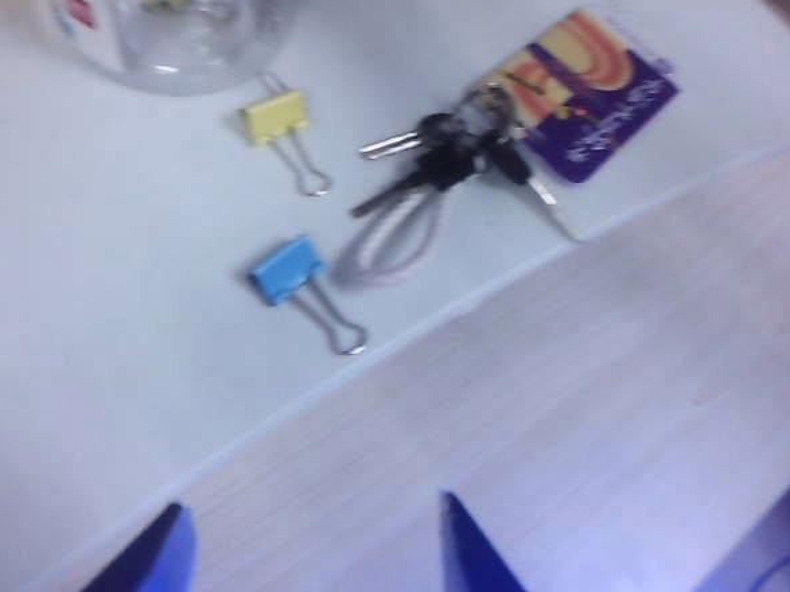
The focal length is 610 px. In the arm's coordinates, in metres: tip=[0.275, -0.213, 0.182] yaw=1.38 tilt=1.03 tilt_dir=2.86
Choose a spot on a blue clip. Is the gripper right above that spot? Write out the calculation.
Blue clip: pixel (292, 268)
Going straight down, the gripper lands at: (280, 578)
Error right in the image ≈ -0.007 m
Error up in the image ≈ 0.099 m
Image right, in the arm's axes = (cos(yaw), sin(yaw)) = (cos(1.38), sin(1.38)) = (0.190, 0.982)
Image up, in the arm's axes = (-sin(yaw), cos(yaw)) = (-0.982, 0.190)
Move = error right × image right + error up × image up = -0.007 × (0.190, 0.982) + 0.099 × (-0.982, 0.190) = (-0.099, 0.012) m
Goal = tip + move = (0.275, -0.213) + (-0.099, 0.012) = (0.176, -0.201) m
Distance to move = √((-0.099)² + 0.012²) = 0.100 m
Lined up (within 0.02 m)? 0.100 ≥ 0.02, so no
